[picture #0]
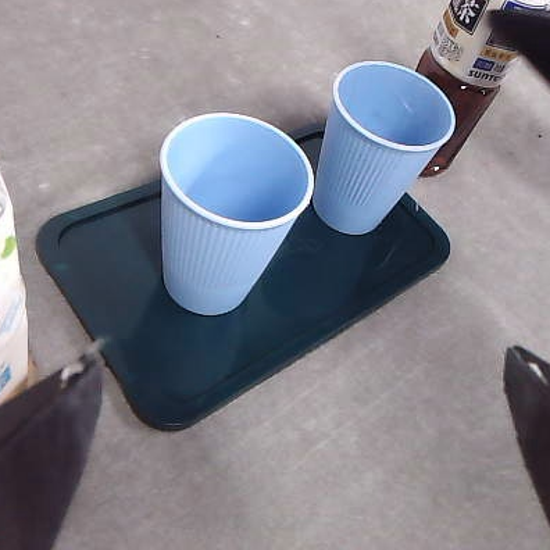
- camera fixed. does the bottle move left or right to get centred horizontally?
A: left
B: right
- A
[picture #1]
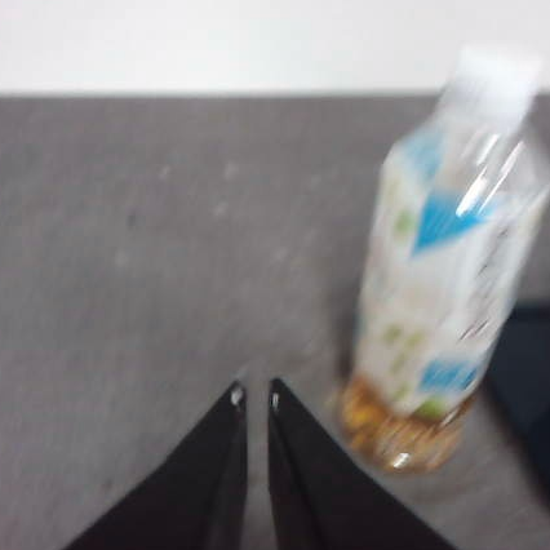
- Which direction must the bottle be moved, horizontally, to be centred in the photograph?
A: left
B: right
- A
